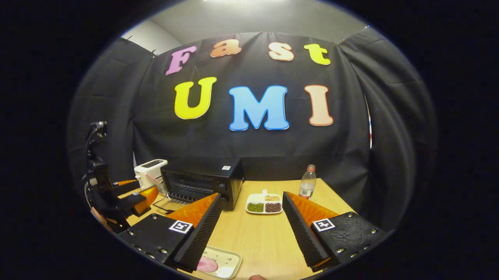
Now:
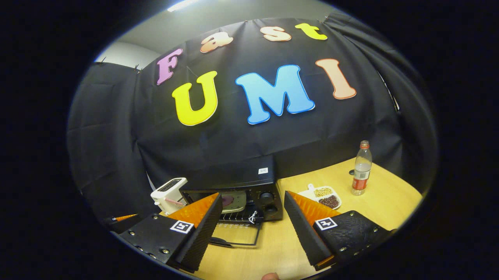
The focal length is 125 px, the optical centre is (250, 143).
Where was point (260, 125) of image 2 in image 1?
[238, 132]
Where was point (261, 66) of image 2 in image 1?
[255, 82]
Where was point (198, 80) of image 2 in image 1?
[199, 81]
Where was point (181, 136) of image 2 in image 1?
[173, 125]
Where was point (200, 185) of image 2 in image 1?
[176, 168]
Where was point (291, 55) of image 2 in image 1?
[285, 76]
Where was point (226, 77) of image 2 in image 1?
[223, 85]
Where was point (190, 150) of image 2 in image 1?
[174, 140]
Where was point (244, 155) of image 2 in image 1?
[218, 154]
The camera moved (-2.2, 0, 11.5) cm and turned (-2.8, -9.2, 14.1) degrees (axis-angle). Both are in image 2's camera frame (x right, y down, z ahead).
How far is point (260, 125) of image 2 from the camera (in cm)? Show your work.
In image 1: (238, 132)
Lens distortion: small
With the camera's turn undone = (238, 132) rotated by (2.8, 9.2, -14.1) degrees = (255, 127)
Parallax in x = 255 - 260 = -5 px, too small to triangulate
Depth ≈ 60.3 cm
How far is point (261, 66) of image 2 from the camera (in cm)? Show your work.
In image 1: (255, 82)
Lens distortion: too large to triangulate
Depth ≈ 54.6 cm
